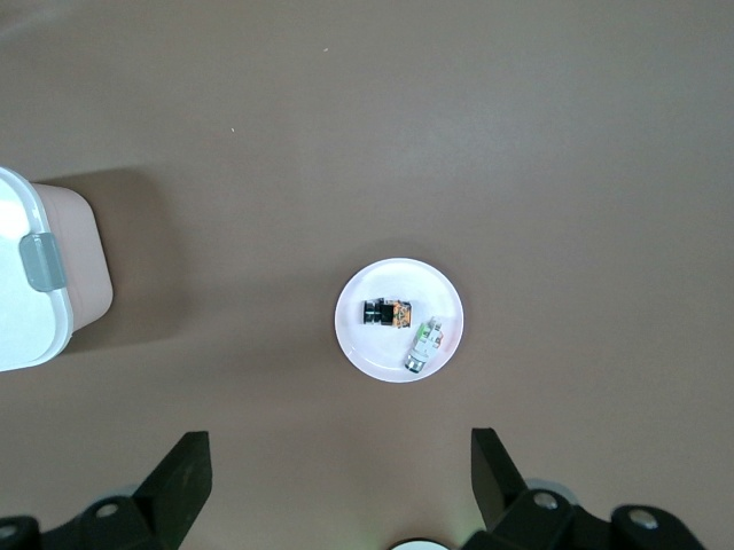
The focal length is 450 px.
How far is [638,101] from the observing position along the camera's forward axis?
1.939ft

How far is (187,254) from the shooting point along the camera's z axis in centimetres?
64.8

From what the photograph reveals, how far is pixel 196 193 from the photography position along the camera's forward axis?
631mm

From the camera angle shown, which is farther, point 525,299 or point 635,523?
point 525,299

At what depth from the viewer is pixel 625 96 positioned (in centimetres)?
59.1

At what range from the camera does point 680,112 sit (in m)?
0.592

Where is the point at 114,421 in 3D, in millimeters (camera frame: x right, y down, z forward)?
(-406, 229, 699)

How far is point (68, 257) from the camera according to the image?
0.542 metres

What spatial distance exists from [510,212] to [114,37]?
0.595m

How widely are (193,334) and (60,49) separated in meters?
0.433

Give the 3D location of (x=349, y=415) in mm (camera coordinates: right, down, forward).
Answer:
(-32, 214, 684)

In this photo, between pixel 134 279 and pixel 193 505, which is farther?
pixel 134 279

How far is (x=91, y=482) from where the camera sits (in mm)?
719

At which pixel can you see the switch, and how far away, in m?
[388,312], 0.623 m

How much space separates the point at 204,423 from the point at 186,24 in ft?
1.902

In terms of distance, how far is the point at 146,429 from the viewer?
2.294 feet

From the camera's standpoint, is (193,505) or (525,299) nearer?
(193,505)

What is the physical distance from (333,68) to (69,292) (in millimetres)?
439
